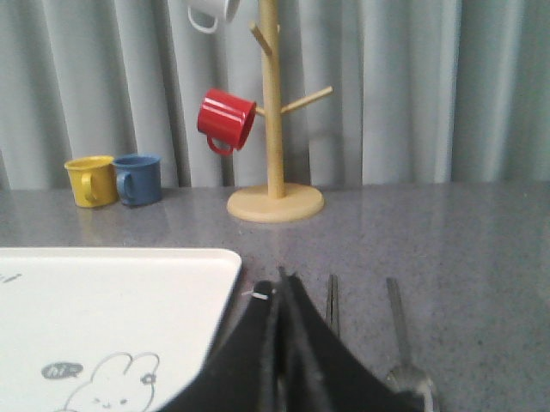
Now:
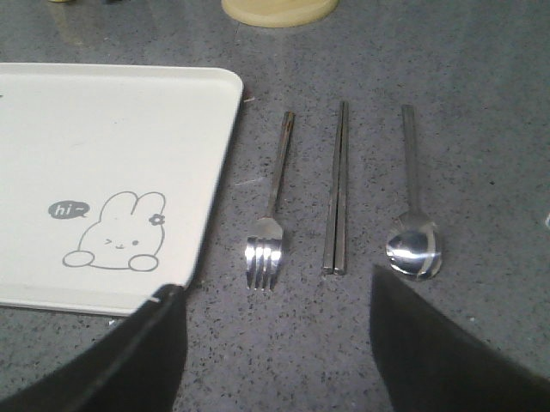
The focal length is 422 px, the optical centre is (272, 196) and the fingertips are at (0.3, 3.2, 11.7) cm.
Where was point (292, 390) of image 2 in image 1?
out of view
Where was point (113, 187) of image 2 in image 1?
[109, 349]
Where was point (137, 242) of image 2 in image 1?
[126, 401]
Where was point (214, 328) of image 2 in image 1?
out of view
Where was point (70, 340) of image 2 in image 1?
out of view
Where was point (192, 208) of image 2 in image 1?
[185, 367]
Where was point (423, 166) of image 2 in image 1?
[411, 329]
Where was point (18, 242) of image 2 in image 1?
[5, 401]
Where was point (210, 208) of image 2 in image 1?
[202, 366]
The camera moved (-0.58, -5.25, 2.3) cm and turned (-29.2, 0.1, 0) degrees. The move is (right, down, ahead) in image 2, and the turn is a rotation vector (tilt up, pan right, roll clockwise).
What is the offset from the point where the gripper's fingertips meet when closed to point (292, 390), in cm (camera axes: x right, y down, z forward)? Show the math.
Same point in image 1: out of view, so can't triangulate
Depth by eye ≈ 23.3 cm
Right of the camera = (x - centre x) * depth / focal length = (292 - 272) * 23.3 / 422 = 1.1 cm
Down from the camera = (y - centre y) * depth / focal length = (390 - 196) * 23.3 / 422 = 10.7 cm
Offset = (right, down, depth) - fingertips = (1.1, 10.7, 23.3) - (0.3, 3.2, 11.7) = (0.8, 7.5, 11.6) cm
Would closing now pinch that exact spot? no
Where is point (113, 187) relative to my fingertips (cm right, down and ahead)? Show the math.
Same point in image 1: (109, 349)
Lens distortion: small
Without the rotation = (109, 349) rotated by (29.2, -0.1, 0) degrees = (116, 127)
Shift in y = 127 - 187 = -60 px
Pixels from centre = 127 - 196 = -69 px
Depth = (focal length * move down - pixels from centre * move ahead) / shift = (422 * (-5.25) - (-69) * 2.3) / (-60) = (-2215.5 - (-158.7)) / (-60) = -2056.8 / (-60) = 34.3 cm
Right of the camera = (x - centre x) * depth / focal length = (113 - 272) * 34.3 / 422 = -12.9 cm
Down from the camera = (y - centre y) * depth / focal length = (187 - 196) * 34.3 / 422 = -0.7 cm
Offset = (right, down, depth) - fingertips = (-12.9, -0.7, 34.3) - (0.3, 3.2, 11.7) = (-13.2, -3.9, 22.6) cm
Would closing now pinch that exact spot? no
